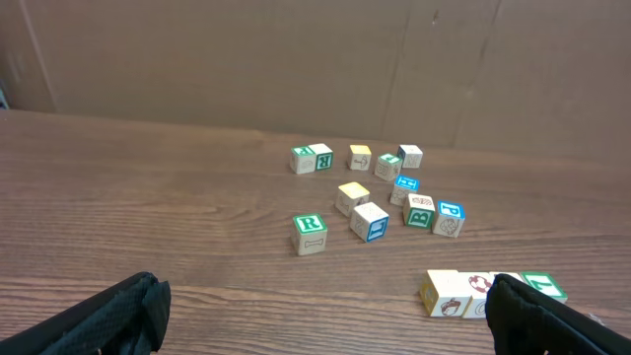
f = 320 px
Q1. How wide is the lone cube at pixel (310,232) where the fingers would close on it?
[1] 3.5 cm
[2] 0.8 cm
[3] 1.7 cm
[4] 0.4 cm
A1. [1] 3.5 cm

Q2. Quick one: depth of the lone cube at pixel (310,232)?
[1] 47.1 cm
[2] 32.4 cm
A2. [2] 32.4 cm

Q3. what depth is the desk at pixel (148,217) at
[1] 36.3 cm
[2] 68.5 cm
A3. [1] 36.3 cm

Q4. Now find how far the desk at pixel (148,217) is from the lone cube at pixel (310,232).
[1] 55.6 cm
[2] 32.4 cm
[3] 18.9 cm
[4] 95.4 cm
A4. [3] 18.9 cm

